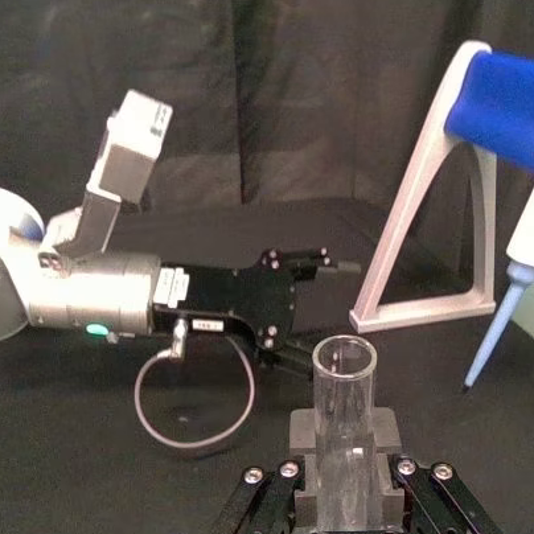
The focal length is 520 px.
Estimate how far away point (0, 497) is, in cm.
34.1
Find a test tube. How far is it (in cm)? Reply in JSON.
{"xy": [344, 357], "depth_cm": 14.4}
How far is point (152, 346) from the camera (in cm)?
48.6
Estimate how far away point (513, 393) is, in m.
0.462
